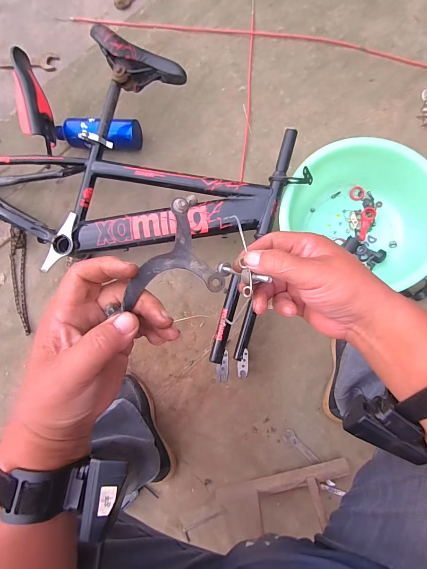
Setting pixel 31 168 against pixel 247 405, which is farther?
pixel 31 168

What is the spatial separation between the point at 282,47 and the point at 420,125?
426mm

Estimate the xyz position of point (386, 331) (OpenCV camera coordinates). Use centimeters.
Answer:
(14.1, 3.9, 24.1)

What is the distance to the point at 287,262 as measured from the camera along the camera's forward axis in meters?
0.25

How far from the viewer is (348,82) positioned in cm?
85.8

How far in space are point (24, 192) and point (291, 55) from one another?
81.5 centimetres

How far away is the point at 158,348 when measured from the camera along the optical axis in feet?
2.61

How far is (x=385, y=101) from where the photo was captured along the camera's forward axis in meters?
0.83

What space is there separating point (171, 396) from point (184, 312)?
0.21 meters

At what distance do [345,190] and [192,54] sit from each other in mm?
568

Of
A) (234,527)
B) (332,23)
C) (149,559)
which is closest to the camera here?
(149,559)

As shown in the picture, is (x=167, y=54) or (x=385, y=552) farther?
(x=167, y=54)

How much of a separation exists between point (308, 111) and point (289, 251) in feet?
2.44

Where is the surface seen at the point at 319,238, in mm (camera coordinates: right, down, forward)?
(94, -39, 273)

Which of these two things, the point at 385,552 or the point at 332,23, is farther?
the point at 332,23

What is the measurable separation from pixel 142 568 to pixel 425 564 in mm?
287

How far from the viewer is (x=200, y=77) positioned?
895 millimetres

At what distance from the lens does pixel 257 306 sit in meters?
0.28

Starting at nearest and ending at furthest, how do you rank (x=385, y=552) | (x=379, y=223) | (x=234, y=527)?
(x=385, y=552) → (x=234, y=527) → (x=379, y=223)

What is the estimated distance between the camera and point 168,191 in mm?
849

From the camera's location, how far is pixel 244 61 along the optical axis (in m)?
0.90

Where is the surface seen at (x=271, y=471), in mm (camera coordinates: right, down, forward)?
(138, 448, 690)

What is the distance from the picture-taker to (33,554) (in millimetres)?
224
